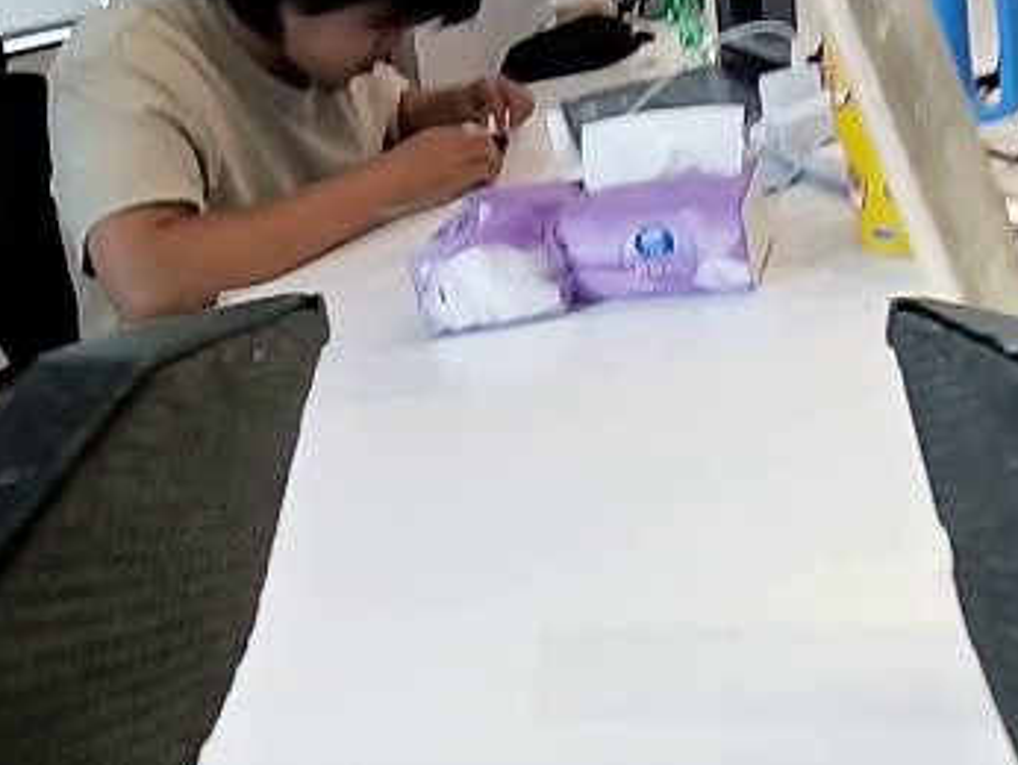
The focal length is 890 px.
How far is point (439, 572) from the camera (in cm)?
36.2
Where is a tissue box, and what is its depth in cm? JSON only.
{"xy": [681, 233], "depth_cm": 54.3}
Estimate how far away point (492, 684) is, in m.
0.30
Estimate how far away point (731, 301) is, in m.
0.54
